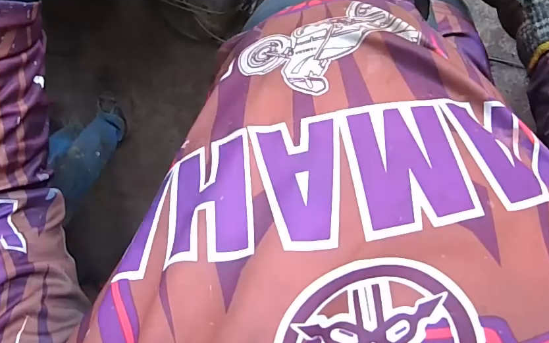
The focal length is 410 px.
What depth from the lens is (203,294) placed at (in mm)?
181

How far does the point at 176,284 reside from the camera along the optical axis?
18.3 cm

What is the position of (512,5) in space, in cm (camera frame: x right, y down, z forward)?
(25.8, -16.5, 35.2)

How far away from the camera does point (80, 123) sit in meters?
1.411

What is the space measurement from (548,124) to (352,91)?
0.822 feet

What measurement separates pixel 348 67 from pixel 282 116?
5.1 cm

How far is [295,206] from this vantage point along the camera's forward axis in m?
0.208

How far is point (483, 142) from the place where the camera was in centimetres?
20.5

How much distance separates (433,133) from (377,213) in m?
0.058

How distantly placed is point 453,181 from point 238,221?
0.370ft

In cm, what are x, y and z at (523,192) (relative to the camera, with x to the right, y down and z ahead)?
(12.9, 1.6, 18.2)

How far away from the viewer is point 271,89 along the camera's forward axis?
248mm

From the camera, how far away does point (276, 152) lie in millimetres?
228

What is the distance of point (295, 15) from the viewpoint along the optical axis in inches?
11.67

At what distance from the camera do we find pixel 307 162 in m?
0.223

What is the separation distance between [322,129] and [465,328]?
134mm

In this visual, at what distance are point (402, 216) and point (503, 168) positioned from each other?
63 millimetres

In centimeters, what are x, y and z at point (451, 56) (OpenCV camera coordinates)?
(13.3, -8.1, 27.2)
